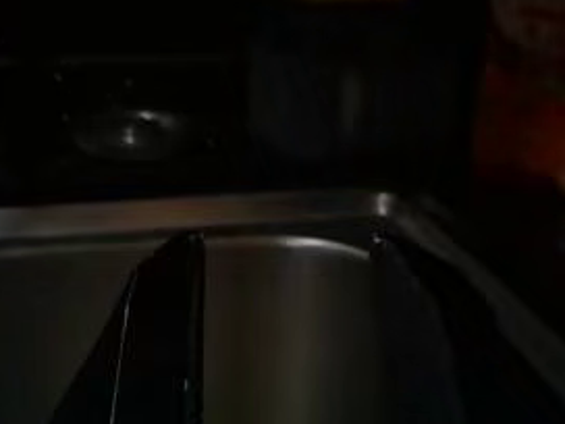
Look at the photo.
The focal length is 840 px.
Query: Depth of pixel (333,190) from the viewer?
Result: 0.536 m.
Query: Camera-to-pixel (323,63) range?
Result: 0.514 m.
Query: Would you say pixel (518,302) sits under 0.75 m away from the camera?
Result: Yep.
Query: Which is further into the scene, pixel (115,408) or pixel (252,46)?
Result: Pixel (252,46).
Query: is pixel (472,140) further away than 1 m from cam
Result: Nope.
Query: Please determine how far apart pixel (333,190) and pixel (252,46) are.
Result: 0.108 m.
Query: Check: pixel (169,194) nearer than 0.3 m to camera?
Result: Nope.
